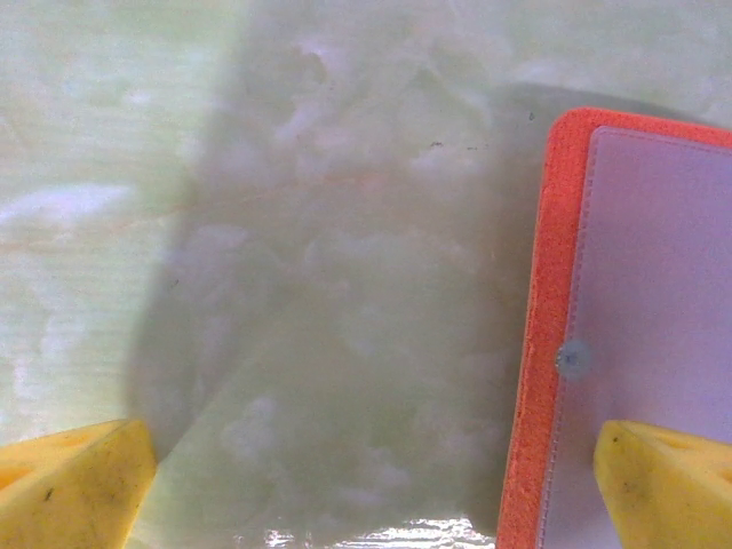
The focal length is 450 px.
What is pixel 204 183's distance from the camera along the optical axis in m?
0.096

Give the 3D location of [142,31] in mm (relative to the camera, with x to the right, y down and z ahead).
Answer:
(-47, -51, 94)

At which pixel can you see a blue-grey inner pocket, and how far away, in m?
[670, 275], 0.103 m

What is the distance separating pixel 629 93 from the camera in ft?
0.363

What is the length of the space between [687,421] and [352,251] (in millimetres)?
89

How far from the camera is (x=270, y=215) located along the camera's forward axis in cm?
9.8

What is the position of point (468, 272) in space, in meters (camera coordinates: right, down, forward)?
(0.024, 0.000, 0.105)

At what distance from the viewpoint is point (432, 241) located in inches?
4.07

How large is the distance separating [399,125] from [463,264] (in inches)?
1.38

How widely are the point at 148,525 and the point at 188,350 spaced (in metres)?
0.038

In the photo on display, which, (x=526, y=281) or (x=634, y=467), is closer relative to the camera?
(x=634, y=467)

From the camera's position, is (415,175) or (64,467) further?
(415,175)

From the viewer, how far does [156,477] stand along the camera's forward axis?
0.312 ft

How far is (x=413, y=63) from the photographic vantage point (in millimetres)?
102

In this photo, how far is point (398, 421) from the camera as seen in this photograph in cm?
10.3

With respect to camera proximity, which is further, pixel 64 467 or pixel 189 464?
pixel 189 464

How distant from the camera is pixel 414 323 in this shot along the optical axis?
10.3 centimetres

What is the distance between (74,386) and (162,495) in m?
0.030
